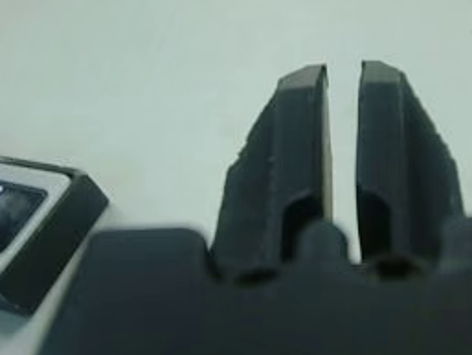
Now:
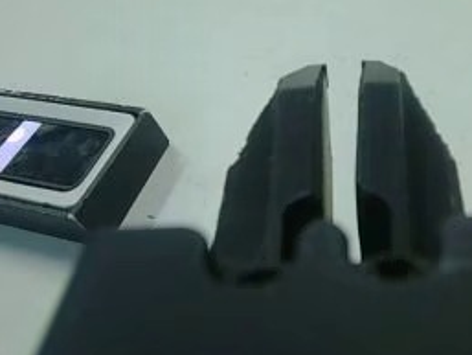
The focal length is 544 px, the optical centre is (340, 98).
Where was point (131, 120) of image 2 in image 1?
[66, 182]
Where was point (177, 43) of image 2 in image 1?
[130, 95]
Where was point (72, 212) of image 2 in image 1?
out of view
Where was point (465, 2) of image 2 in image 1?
[419, 57]
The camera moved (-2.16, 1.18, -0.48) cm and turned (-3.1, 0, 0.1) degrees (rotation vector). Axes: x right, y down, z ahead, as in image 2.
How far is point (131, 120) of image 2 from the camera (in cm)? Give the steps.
Match in image 1: (66, 182)
Lens distortion: small
Without the rotation = (66, 182) rotated by (3.1, 0, -0.1) degrees = (68, 153)
Parallax in x = 68 - 131 = -63 px
Pixels from centre = 68 - 340 = -272 px
Depth = (focal length × move right - pixels from centre × move ahead) / parallax = (544 × (-2.16) - (-272) × (-0.48)) / (-63) = (-1175.04 - 130.56) / (-63) = -1305.6 / (-63) = 20.7 cm
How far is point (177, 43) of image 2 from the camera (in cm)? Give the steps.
Match in image 1: (130, 95)
Lens distortion: small
Without the rotation = (130, 95) rotated by (3.1, 0, -0.1) degrees = (130, 66)
Parallax in x = 130 - 177 = -47 px
Pixels from centre = 130 - 340 = -210 px
Depth = (focal length × move right - pixels from centre × move ahead) / parallax = (544 × (-2.16) - (-210) × (-0.48)) / (-47) = (-1175.04 - 100.8) / (-47) = -1275.84 / (-47) = 27.1 cm
